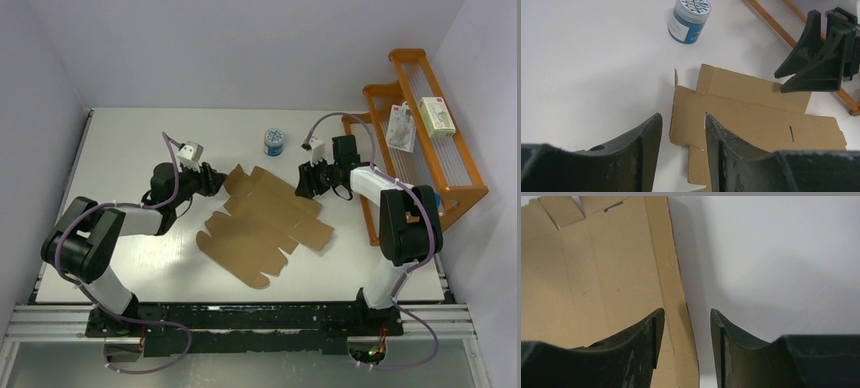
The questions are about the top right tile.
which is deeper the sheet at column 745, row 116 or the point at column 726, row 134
The sheet at column 745, row 116.
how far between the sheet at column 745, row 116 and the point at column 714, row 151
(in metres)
0.22 metres.
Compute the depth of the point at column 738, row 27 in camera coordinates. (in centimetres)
43 centimetres.
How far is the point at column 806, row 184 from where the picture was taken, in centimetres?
3 centimetres.
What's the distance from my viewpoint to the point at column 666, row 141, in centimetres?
24 centimetres.
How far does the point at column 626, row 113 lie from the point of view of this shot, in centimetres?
24 centimetres.
